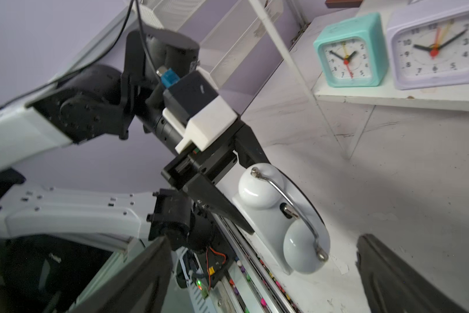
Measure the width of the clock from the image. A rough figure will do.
5 centimetres
